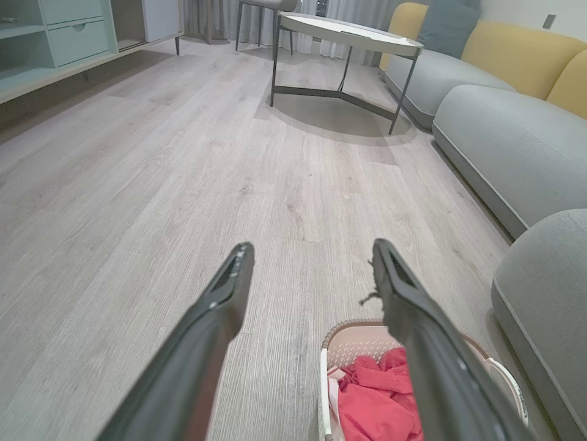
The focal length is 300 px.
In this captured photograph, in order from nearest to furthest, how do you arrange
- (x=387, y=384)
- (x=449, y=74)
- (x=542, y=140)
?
(x=387, y=384), (x=542, y=140), (x=449, y=74)

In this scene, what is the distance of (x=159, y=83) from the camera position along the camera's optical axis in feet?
5.841

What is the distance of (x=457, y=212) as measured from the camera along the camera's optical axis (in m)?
1.106

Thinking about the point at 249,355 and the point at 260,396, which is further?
the point at 249,355

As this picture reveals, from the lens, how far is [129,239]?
0.811 meters

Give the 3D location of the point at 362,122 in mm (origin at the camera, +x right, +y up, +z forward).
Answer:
(416, 595, 1764)

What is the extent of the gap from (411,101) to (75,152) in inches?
72.48

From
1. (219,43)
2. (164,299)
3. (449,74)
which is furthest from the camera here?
(219,43)

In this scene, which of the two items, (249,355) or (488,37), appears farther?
(488,37)

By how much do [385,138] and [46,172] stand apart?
1.476 metres

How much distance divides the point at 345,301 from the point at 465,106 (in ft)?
3.894

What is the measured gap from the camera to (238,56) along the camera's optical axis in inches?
103.63

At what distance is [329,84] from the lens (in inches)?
93.29

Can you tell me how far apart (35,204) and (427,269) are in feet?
3.693

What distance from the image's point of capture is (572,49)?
56.99 inches

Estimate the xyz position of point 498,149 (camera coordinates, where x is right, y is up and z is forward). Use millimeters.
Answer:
(784, 274, 1062)

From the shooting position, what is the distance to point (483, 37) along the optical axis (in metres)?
2.193

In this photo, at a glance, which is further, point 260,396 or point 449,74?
point 449,74

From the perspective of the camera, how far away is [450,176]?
4.414 ft

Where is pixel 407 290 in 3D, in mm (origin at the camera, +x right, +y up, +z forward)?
(32, -19, 81)

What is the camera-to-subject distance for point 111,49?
150.0cm

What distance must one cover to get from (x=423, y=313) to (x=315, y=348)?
600 millimetres

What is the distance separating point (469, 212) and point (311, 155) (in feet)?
2.274
